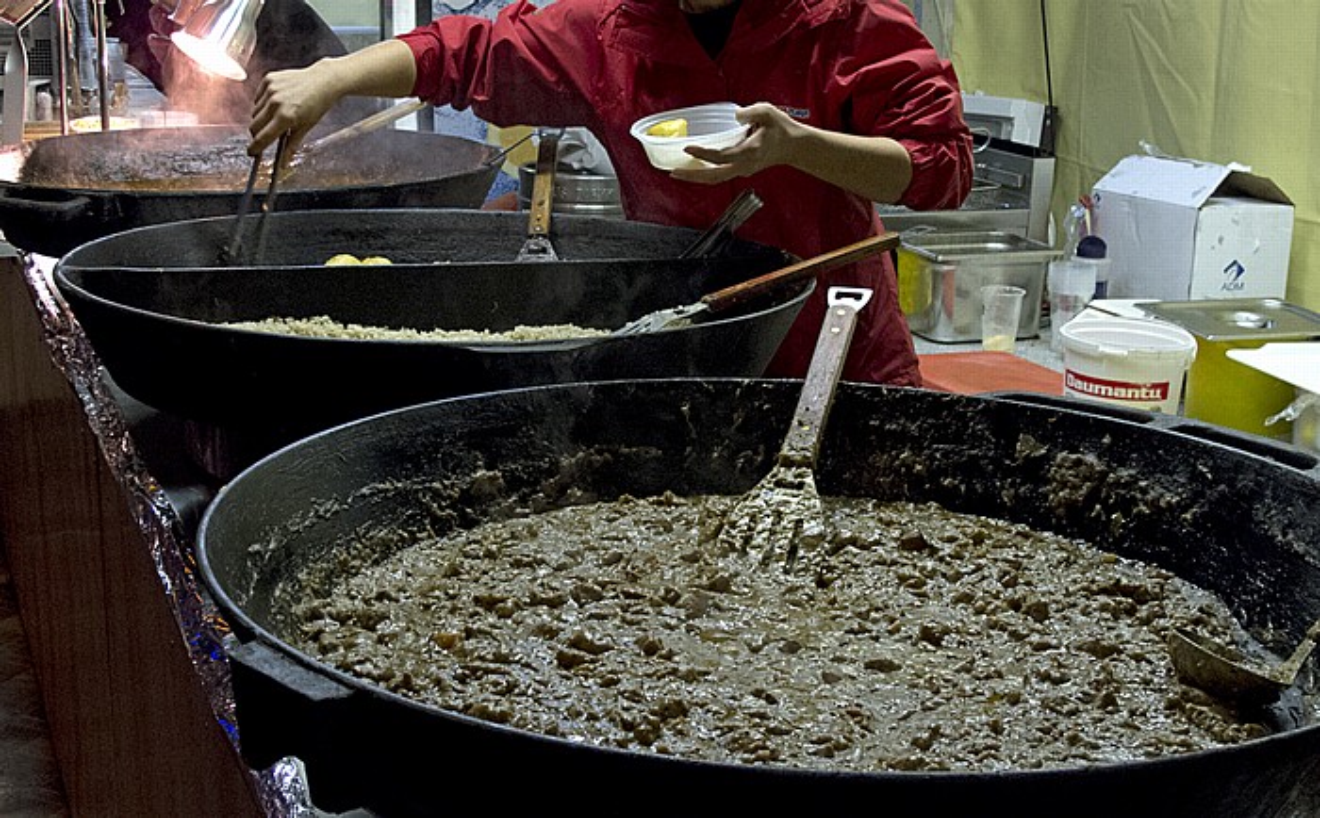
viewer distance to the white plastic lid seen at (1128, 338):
3.2 m
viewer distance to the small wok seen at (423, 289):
2.5 m
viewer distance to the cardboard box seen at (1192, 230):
3.9 m
